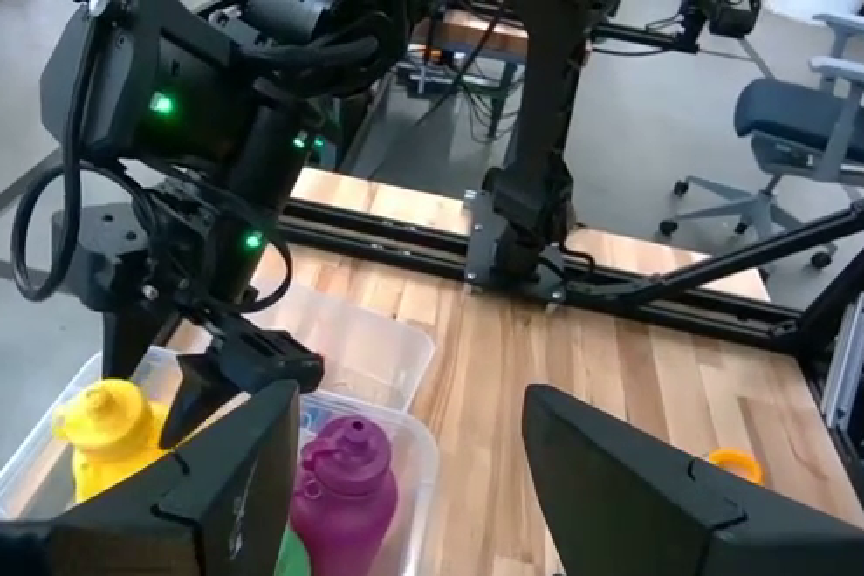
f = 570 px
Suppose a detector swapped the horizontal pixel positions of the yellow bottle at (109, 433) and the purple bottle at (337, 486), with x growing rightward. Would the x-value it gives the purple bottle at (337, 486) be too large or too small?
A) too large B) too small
B

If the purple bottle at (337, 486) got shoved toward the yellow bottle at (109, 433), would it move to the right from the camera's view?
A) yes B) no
B

